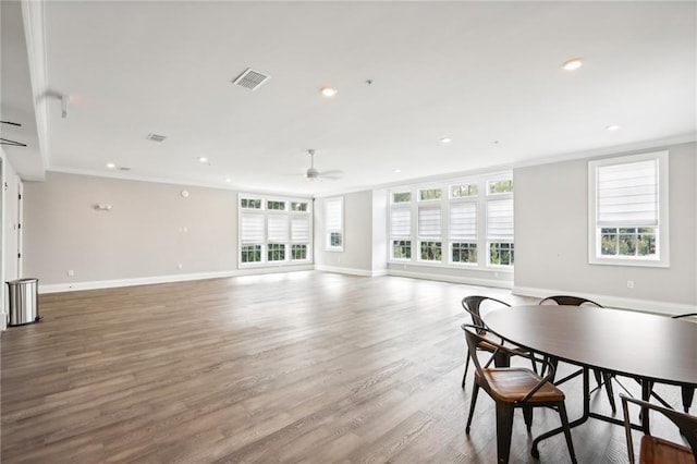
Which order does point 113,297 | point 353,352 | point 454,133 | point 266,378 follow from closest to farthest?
1. point 266,378
2. point 353,352
3. point 454,133
4. point 113,297

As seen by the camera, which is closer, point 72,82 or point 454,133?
point 72,82

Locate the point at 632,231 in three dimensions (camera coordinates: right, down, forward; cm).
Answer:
(496, -1, 551)

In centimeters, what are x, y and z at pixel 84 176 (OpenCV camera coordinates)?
(-623, -130, 743)

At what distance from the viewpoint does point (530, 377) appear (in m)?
2.01

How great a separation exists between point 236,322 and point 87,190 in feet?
18.9

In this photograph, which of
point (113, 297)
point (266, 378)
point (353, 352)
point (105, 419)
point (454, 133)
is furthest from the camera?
point (113, 297)

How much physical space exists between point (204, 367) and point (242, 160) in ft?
14.8

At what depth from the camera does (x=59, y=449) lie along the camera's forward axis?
1954 mm

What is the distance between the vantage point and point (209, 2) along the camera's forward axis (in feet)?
6.91

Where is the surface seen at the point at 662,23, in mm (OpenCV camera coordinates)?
(2343, -1555, 2348)

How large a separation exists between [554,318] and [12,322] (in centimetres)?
680

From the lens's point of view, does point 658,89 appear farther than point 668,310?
No

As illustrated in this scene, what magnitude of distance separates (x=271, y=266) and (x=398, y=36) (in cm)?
931

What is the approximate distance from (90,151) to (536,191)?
8.75 metres

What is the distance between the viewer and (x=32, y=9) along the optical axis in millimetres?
2076

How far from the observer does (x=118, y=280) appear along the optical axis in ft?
25.6

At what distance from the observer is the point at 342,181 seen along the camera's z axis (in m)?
9.26

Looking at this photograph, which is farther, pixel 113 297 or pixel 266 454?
pixel 113 297

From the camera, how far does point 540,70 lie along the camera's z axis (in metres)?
2.98

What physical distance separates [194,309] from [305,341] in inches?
107

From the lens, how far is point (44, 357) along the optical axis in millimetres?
3393

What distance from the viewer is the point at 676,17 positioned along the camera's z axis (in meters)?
2.29
